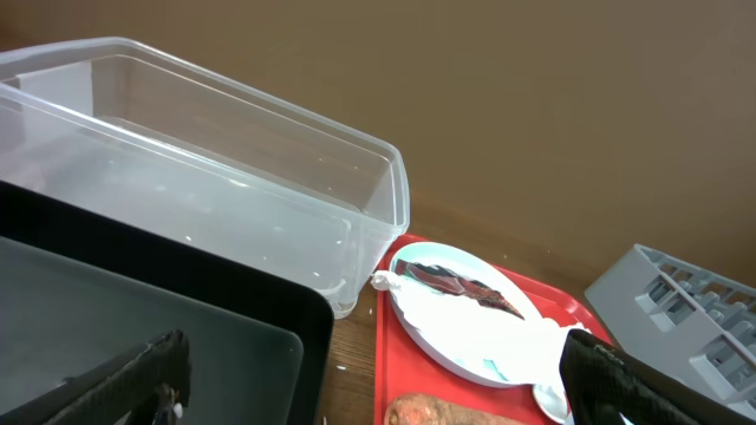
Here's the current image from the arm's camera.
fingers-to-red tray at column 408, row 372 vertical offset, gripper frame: Down: 18.2 centimetres.
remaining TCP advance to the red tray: 15.3 centimetres.
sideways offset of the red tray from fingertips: Right: 2.4 centimetres.
